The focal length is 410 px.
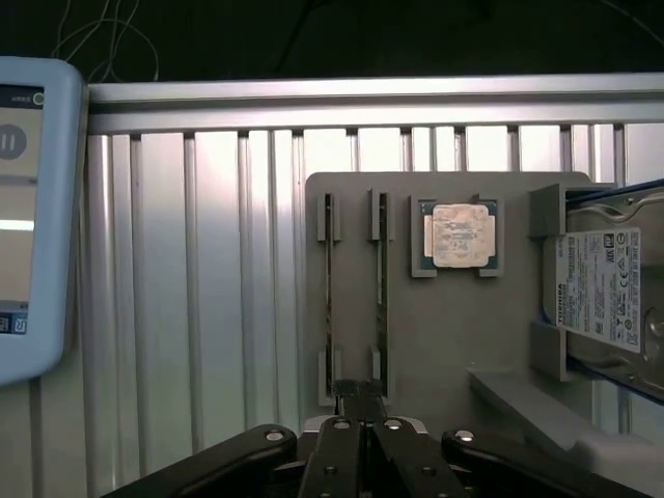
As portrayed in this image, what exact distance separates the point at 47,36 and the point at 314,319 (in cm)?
135.6

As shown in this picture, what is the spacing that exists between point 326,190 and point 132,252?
0.149 meters

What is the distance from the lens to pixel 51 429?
0.297 metres

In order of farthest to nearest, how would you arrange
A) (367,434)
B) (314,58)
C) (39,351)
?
1. (314,58)
2. (39,351)
3. (367,434)

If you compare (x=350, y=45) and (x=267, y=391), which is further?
(x=350, y=45)

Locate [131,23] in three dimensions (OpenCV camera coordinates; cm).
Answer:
(-56.9, -65.8, 115.1)

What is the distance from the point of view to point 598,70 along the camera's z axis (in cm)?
114.1

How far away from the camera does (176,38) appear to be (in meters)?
1.143

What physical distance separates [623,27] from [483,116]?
4.059 ft

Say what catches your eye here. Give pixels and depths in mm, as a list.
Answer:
- processor chip [458, 233]: 278 mm
- tablet [32, 208]: 265 mm
- silver hard drive [602, 291]: 223 mm

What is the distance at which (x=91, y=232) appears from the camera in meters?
0.298

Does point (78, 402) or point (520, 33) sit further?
point (520, 33)

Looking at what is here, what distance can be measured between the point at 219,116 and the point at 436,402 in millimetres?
260

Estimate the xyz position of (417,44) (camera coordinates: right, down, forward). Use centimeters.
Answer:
(24.2, -58.5, 113.0)

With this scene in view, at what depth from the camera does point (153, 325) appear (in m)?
0.297

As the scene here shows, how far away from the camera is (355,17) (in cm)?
113.0

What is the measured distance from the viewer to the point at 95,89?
0.975 feet

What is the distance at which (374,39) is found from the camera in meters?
1.128
